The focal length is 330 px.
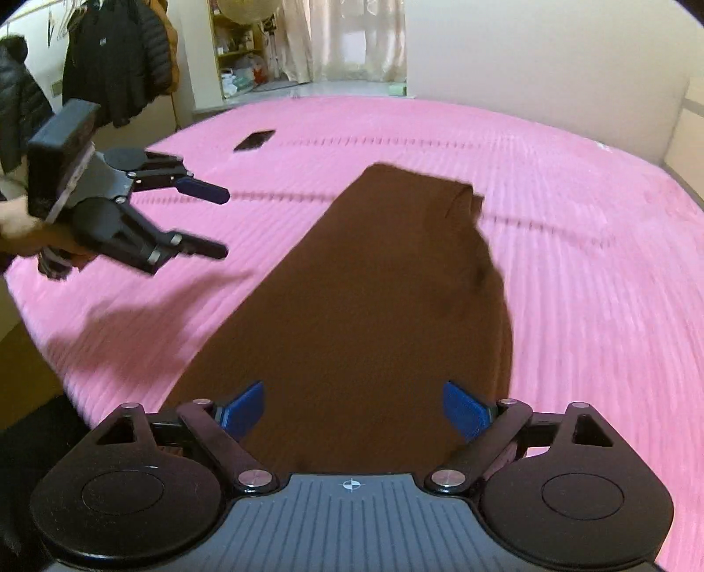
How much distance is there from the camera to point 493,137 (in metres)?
0.690

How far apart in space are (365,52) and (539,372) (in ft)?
6.750

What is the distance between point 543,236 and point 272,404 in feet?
1.259

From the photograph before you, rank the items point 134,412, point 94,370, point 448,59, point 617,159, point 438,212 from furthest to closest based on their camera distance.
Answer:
point 448,59 > point 617,159 > point 438,212 > point 94,370 > point 134,412

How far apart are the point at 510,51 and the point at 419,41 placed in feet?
1.166

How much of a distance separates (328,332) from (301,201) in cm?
28.1

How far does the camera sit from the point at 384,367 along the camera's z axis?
0.235 meters

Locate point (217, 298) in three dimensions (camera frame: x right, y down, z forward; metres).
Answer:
(-0.145, -0.003, 0.319)

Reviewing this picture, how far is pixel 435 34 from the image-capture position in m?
0.908

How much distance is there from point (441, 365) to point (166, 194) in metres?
0.636

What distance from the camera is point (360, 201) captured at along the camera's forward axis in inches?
15.80

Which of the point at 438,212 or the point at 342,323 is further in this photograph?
the point at 438,212

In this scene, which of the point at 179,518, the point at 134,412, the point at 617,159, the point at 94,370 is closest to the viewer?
the point at 179,518

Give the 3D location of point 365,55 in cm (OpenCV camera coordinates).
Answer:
(6.0, -150.7, 157.5)

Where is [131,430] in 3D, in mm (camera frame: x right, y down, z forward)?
(-62, 36, 70)

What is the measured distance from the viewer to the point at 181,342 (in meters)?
0.279

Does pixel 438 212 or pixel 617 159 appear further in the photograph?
pixel 617 159

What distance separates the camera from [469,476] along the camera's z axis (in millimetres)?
57

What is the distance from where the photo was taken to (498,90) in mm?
961

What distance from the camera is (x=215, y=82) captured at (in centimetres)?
160.0

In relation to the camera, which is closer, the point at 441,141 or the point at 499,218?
the point at 499,218

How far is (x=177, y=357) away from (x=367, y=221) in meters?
0.249

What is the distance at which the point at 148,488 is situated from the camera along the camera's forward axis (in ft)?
0.152
